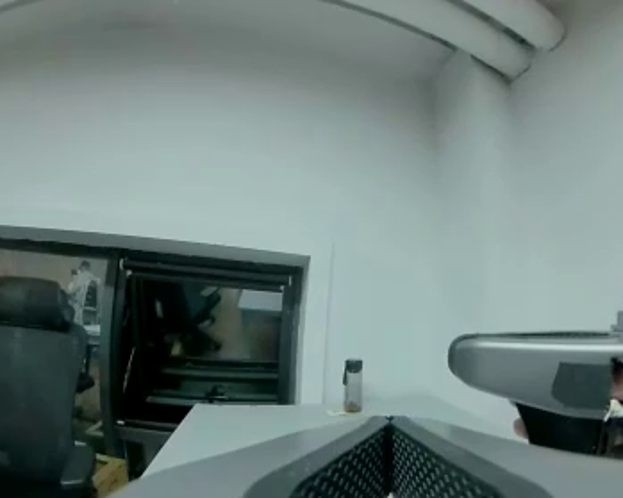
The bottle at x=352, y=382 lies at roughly 906 millimetres from the camera.
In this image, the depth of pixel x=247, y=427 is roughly 734 millimetres.
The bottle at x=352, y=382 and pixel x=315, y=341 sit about 227 millimetres from each other.
